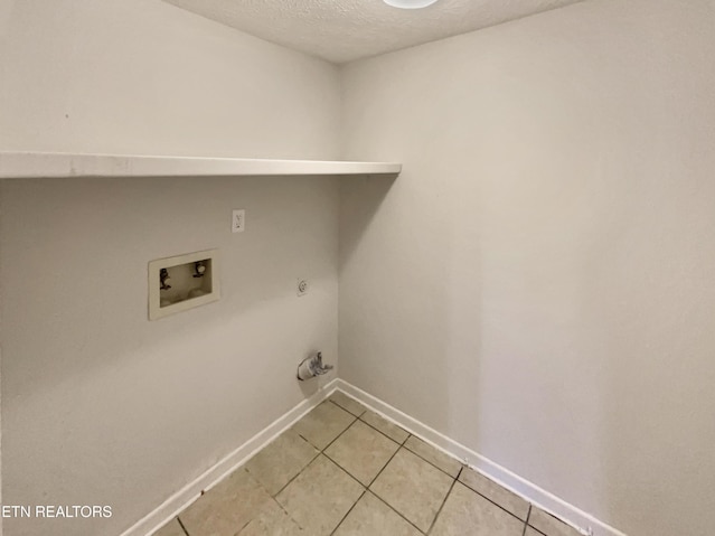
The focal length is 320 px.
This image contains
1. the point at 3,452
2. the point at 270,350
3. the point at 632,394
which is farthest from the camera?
the point at 270,350

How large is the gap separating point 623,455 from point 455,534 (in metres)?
0.72

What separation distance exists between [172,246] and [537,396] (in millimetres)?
1651

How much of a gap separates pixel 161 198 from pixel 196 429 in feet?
3.34

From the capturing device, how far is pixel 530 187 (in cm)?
132

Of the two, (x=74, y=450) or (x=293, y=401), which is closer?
(x=74, y=450)

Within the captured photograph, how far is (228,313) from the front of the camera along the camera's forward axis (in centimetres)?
151

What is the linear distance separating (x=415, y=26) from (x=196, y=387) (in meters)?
1.81

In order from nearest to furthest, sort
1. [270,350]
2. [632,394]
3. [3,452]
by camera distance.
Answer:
1. [3,452]
2. [632,394]
3. [270,350]

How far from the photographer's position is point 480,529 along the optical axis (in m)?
1.34

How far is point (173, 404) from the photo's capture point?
1356 mm

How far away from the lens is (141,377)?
4.08 feet

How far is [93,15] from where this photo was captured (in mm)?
995

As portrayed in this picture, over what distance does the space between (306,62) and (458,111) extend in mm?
834

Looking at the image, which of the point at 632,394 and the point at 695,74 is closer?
the point at 695,74

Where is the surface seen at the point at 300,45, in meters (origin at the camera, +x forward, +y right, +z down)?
(1.54, -0.27, -1.07)

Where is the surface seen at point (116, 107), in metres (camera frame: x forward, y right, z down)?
(1.07, -0.80, -0.53)

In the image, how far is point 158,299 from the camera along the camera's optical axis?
1252mm

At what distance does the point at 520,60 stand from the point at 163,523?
238cm

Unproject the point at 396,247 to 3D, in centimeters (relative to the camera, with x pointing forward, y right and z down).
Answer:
(178, 22, -11)

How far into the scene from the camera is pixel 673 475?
1.13 metres

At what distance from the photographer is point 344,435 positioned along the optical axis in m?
1.82

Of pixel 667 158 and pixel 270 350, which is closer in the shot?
pixel 667 158
